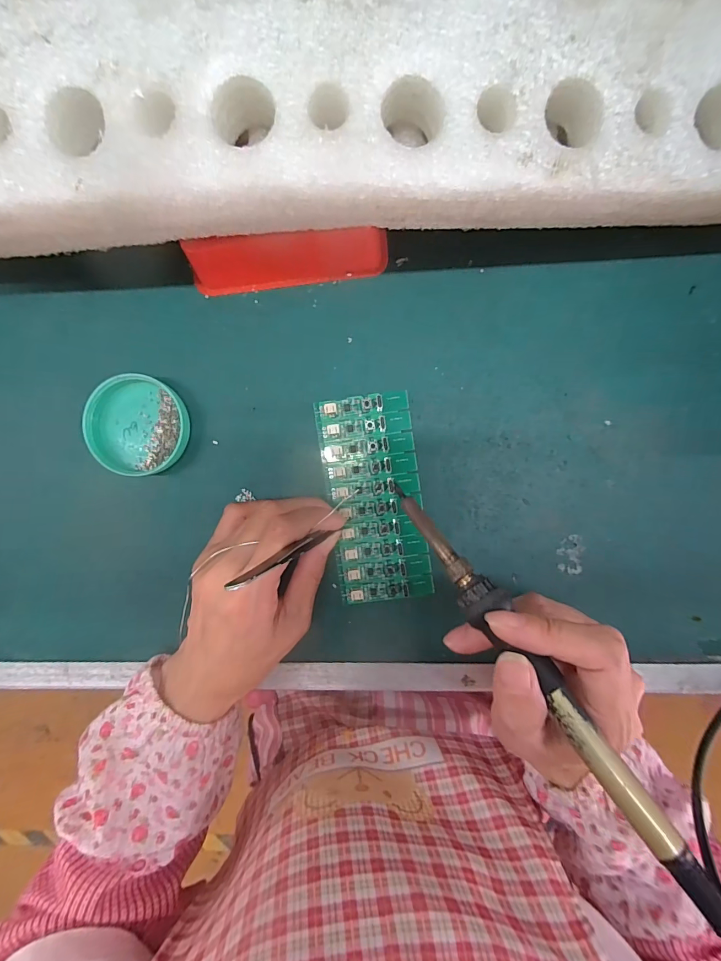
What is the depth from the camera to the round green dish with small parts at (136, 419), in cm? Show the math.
Opposite edges: (81, 425), (190, 425)
Actual span across the line of sight ≈ 7.3 cm
Span in pixels = 190 - 81 = 109 px
Focal length ≈ 400 px
Depth = focal length × actual span / span in pixels = 400 × 7.3 / 109 = 26.8 cm
